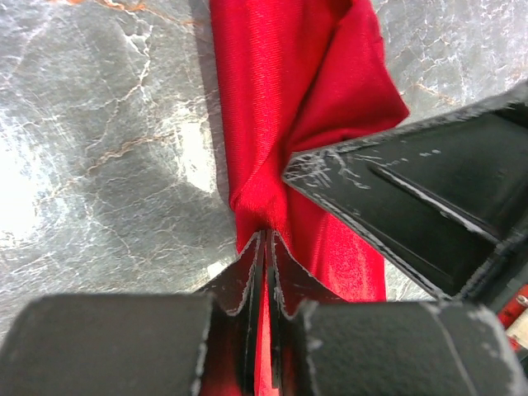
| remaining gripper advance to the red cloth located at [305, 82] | 5 cm |
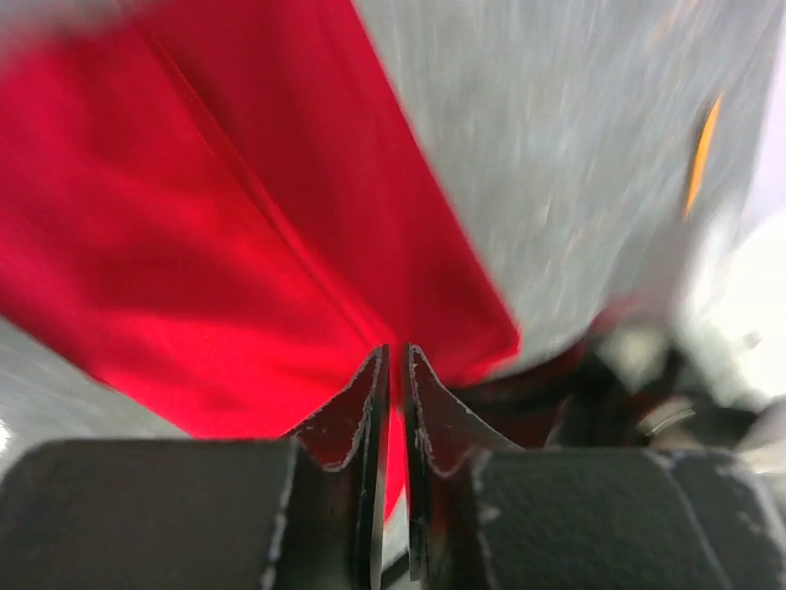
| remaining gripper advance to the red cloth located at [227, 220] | 5 cm |
